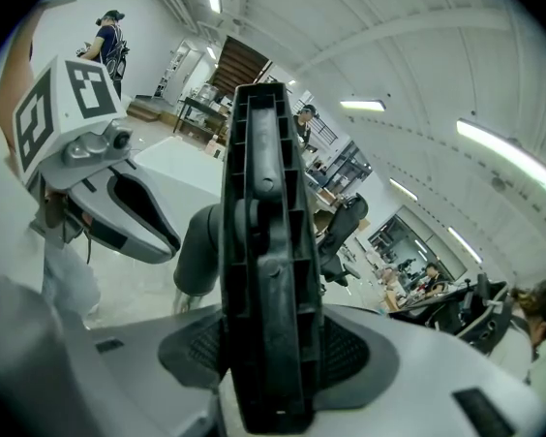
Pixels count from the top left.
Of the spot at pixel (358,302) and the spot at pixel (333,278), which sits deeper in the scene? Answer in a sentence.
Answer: It would be the spot at pixel (358,302).
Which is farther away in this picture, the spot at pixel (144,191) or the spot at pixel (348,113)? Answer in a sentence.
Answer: The spot at pixel (348,113) is the more distant one.
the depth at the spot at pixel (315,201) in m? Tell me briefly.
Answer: Looks like 2.19 m.
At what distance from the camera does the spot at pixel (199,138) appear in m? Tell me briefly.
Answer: Around 3.27 m.
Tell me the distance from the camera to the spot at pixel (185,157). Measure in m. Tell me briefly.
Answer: 1.07 m, roughly.
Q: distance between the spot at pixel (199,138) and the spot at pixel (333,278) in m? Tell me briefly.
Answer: Somewhere around 4.09 m.
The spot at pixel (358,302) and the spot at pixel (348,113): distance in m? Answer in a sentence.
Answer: The distance is about 4.50 m.
